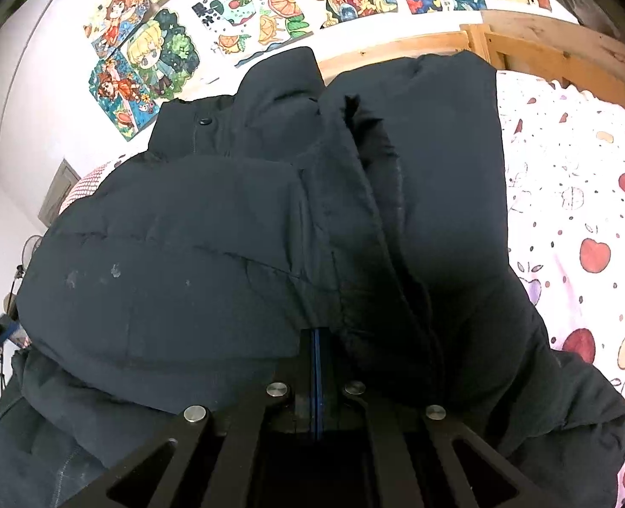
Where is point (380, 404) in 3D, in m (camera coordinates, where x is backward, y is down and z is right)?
(-0.068, 0.045, 0.021)

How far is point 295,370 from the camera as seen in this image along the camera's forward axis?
0.282 ft

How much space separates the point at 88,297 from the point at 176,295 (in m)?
0.08

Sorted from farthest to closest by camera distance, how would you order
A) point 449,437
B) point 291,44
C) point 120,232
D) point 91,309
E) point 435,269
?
point 291,44, point 120,232, point 91,309, point 435,269, point 449,437

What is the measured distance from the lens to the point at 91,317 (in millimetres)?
120

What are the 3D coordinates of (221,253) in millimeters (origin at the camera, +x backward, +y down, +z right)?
(-132, -1, -47)

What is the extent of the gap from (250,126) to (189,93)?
2.460 ft

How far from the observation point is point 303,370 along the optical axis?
8.4cm

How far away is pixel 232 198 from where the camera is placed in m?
0.14

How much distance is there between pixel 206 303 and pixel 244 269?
0.03 m

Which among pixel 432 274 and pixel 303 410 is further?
pixel 432 274

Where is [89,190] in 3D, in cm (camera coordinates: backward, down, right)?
(-32.5, -11.8, -38.5)

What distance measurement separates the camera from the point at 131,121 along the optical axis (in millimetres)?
750

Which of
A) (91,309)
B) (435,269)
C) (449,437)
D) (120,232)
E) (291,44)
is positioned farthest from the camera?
(291,44)

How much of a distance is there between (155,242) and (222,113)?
0.664 ft

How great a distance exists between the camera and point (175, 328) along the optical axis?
114mm

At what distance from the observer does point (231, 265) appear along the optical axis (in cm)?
12.8

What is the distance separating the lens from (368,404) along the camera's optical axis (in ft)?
0.23

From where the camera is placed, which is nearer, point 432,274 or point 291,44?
point 432,274

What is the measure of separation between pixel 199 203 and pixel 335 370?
12.2 cm

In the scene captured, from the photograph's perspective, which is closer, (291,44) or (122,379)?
(122,379)

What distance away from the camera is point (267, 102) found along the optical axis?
0.20 metres

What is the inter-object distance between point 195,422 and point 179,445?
0.034 feet
